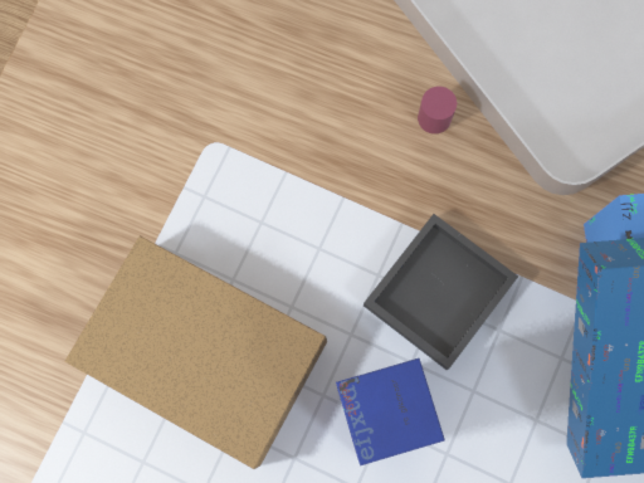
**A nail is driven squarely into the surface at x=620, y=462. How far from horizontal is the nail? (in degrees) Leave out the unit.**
52

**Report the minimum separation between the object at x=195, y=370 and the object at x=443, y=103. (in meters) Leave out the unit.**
0.164

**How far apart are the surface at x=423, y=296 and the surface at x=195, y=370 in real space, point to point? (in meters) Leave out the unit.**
0.159

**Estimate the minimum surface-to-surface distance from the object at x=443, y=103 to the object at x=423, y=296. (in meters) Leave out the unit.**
0.062

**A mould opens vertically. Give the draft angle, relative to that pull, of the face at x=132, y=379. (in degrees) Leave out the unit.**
90

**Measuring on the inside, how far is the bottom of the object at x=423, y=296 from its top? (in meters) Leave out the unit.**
0.011

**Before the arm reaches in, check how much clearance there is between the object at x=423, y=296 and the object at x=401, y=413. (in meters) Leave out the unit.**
0.016

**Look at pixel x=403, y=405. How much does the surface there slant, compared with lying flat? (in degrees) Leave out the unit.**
0

